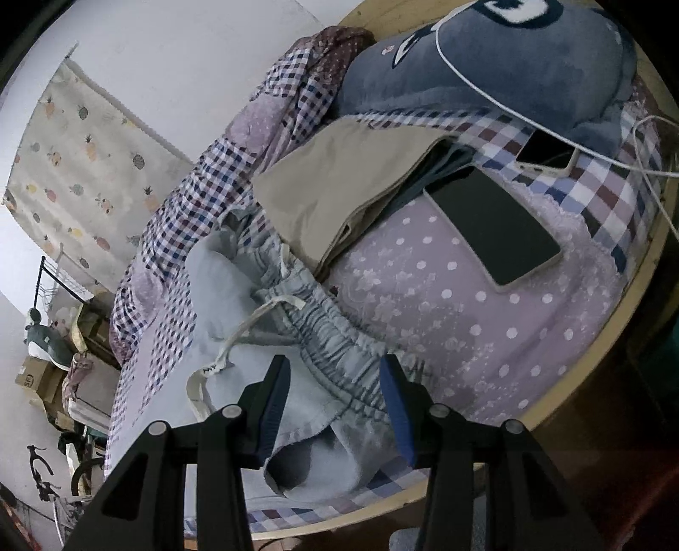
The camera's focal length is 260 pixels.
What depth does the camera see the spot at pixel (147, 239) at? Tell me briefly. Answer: It's roughly 93.2cm from the lens.
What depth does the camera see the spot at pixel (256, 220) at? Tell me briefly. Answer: It's roughly 64.4cm from the lens.
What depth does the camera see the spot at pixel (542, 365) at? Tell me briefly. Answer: It's roughly 15.2cm from the lens.
